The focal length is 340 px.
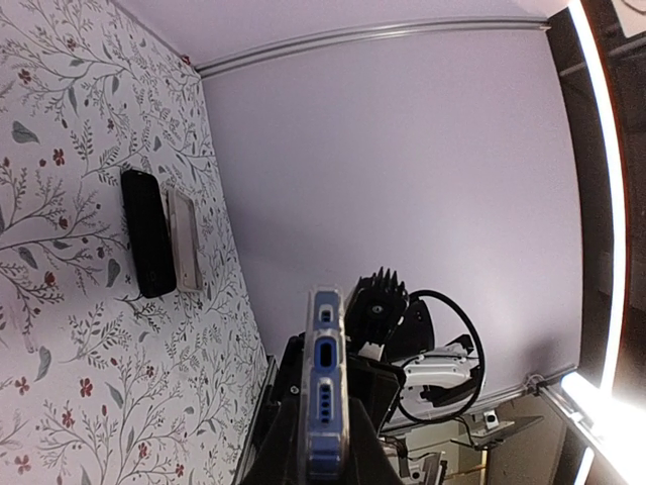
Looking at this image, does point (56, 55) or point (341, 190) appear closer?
point (56, 55)

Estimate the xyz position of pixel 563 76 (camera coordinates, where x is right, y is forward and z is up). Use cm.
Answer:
(184.9, 195.9, 122.3)

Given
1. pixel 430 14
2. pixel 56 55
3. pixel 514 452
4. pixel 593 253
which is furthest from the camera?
pixel 514 452

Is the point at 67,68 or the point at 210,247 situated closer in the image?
the point at 67,68

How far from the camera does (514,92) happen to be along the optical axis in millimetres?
735

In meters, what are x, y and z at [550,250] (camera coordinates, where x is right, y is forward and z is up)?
(0.633, 0.800, -0.033)

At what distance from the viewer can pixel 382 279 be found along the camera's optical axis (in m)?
0.235

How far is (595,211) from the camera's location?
84.73 inches

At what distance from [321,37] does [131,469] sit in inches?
33.26

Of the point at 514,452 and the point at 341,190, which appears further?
the point at 514,452

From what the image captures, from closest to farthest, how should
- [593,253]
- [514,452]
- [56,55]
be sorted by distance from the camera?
[56,55], [593,253], [514,452]

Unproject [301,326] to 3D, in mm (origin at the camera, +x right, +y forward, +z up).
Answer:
(-46, 839, -222)

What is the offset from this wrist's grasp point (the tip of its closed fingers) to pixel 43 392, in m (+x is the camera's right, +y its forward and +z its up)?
(-0.198, 0.081, -0.059)

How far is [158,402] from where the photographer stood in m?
0.320

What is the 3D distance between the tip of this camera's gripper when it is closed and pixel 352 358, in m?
0.180

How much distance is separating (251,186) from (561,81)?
8.603 ft

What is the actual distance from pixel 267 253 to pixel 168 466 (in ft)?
1.821

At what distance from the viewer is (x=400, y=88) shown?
0.744m

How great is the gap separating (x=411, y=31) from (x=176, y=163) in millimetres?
623

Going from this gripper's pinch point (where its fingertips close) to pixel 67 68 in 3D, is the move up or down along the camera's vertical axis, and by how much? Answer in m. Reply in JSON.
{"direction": "up", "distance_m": 0.221}

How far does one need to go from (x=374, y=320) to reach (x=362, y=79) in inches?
25.89

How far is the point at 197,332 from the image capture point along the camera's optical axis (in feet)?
1.528

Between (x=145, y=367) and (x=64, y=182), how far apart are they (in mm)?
205

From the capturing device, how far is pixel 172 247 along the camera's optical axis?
437 millimetres

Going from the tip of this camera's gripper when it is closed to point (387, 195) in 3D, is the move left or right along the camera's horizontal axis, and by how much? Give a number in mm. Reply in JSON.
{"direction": "right", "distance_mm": 156}

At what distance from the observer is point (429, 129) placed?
758 millimetres

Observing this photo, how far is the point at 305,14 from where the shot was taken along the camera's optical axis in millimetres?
594
